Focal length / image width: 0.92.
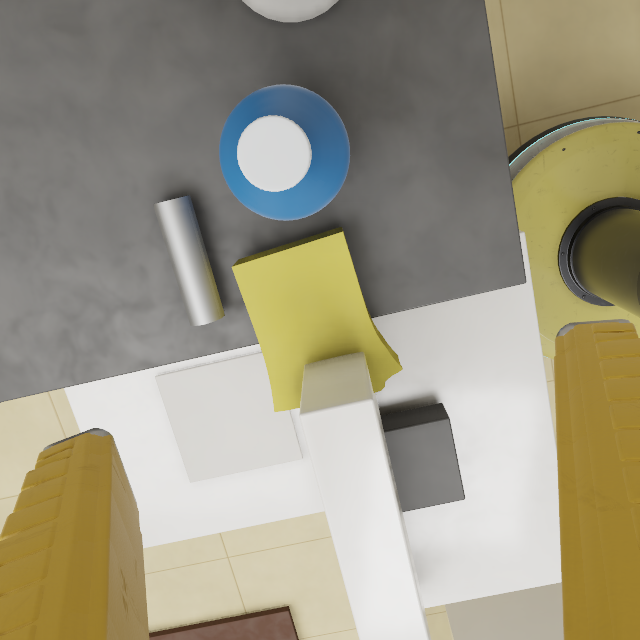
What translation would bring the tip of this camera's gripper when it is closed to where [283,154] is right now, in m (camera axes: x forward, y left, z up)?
(0.089, 0.021, 0.100)

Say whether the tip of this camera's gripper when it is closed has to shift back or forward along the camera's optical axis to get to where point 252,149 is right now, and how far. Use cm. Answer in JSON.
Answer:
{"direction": "forward", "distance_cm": 8.8}

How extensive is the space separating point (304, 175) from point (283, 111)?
0.133 ft

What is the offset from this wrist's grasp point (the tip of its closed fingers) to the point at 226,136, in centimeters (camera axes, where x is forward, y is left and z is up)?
(14.4, 5.4, 12.5)

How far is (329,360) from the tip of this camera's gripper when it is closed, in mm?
307

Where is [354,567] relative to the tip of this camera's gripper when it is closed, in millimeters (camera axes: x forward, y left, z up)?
(250, -19, -146)

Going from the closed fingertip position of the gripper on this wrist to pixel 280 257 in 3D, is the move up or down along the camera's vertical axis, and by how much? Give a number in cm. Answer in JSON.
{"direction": "up", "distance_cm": 7.7}

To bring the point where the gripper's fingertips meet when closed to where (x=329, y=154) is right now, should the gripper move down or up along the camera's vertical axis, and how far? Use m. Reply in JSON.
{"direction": "up", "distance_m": 0.113}

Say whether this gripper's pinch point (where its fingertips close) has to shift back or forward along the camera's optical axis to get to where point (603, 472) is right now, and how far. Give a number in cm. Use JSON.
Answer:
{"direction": "back", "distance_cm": 7.6}

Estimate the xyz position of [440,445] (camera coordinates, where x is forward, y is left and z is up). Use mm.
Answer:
(621, -127, -132)

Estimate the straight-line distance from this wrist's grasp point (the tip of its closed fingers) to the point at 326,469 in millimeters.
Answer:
241

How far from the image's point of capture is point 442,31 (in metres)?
0.442

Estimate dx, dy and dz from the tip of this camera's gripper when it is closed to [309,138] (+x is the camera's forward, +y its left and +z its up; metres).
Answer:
(0.123, 0.010, 0.117)

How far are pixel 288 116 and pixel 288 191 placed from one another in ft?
0.118

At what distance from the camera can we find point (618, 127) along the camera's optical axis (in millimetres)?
1016

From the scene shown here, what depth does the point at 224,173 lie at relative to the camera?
0.319 meters

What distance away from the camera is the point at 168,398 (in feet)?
2.862

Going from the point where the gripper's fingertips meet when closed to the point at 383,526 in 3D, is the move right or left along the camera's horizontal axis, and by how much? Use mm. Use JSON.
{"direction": "right", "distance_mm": 39}

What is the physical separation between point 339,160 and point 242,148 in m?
0.072

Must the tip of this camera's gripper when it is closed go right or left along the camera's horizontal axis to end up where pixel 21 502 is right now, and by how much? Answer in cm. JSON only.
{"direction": "left", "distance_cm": 6.9}
